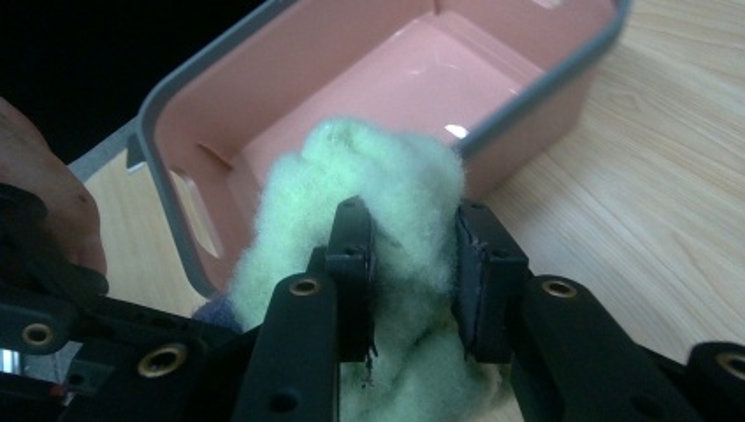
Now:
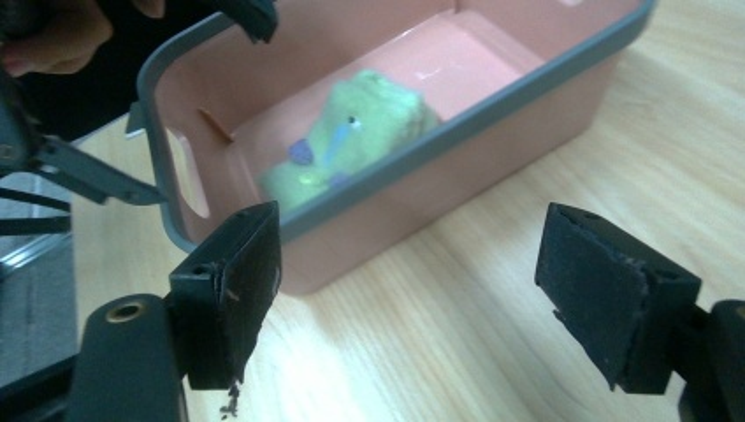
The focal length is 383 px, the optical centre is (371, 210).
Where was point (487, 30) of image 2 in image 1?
[469, 31]
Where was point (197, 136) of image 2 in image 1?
[199, 169]
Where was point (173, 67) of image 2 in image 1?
[167, 107]
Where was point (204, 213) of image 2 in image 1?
[218, 253]
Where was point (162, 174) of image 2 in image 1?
[174, 219]
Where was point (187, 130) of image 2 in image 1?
[189, 167]
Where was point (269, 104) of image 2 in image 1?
[264, 126]
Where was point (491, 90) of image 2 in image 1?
[478, 93]
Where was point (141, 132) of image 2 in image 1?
[142, 166]
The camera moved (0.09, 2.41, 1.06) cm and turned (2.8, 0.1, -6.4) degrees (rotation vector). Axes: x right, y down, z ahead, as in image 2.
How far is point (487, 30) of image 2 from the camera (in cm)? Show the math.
Match in image 1: (469, 31)
Lens distortion: small
Without the rotation = (469, 31) rotated by (-2.8, -0.1, 6.4) degrees = (484, 65)
Shift in y = 65 - 30 = 35 px
Pixels from centre = 65 - 210 = -145 px
Depth = (focal length * move down - pixels from centre * move ahead) / shift = (383 * 2.41 - (-145) * 1.06) / 35 = (923.03 - (-153.7)) / 35 = 1076.73 / 35 = 30.8 cm
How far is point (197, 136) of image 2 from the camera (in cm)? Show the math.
Match in image 1: (199, 169)
Lens distortion: small
Without the rotation = (199, 169) rotated by (-2.8, -0.1, 6.4) degrees = (204, 169)
Shift in y = 169 - 136 = 33 px
Pixels from centre = 169 - 210 = -41 px
Depth = (focal length * move down - pixels from centre * move ahead) / shift = (383 * 2.41 - (-41) * 1.06) / 33 = (923.03 - (-43.46)) / 33 = 966.49 / 33 = 29.3 cm
